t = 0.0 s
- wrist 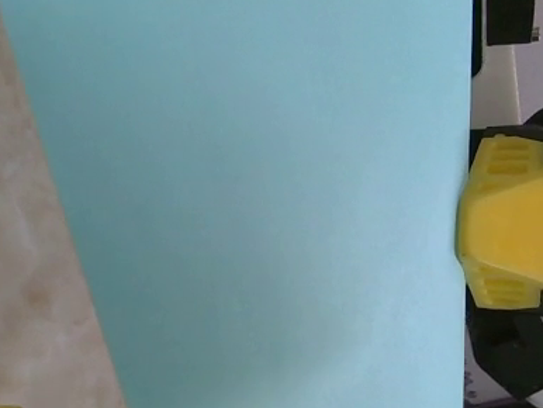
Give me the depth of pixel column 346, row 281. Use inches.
4.5 inches
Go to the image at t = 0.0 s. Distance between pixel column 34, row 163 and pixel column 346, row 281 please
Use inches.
14.2 inches
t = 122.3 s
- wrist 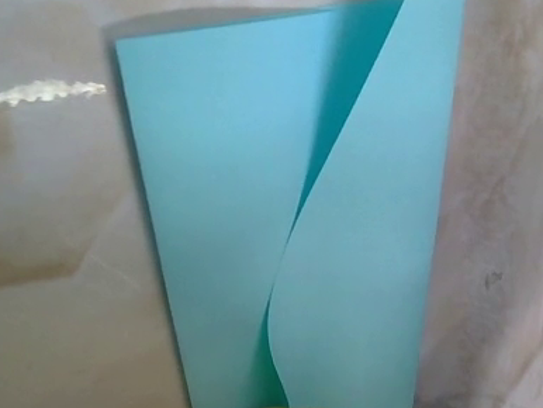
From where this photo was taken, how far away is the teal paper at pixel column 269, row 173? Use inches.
3.2 inches
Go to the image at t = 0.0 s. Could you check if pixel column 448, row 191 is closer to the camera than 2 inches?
no
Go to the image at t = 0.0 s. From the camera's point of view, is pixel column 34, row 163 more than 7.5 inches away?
yes
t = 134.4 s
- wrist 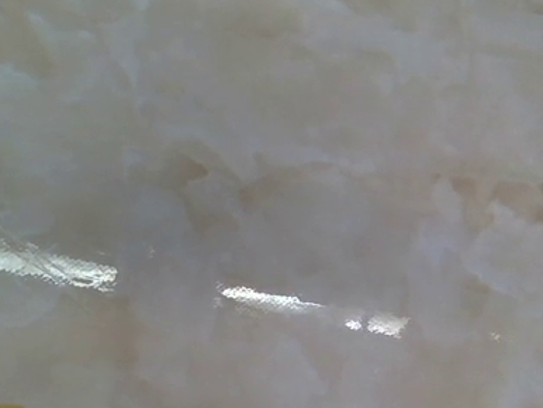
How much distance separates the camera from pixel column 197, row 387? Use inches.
6.7 inches
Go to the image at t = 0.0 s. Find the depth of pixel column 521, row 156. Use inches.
5.1 inches
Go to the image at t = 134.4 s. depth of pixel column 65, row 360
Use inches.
6.5 inches
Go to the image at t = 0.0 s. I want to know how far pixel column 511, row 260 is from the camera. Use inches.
5.1 inches
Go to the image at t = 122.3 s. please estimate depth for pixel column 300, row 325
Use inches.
3.5 inches
